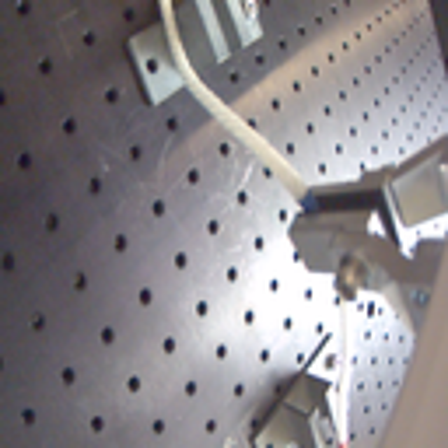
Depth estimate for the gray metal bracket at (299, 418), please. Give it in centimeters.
22.2 cm

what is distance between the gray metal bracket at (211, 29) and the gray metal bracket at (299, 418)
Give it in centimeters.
18.1 cm

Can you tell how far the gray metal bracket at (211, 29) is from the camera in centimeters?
16.9 cm

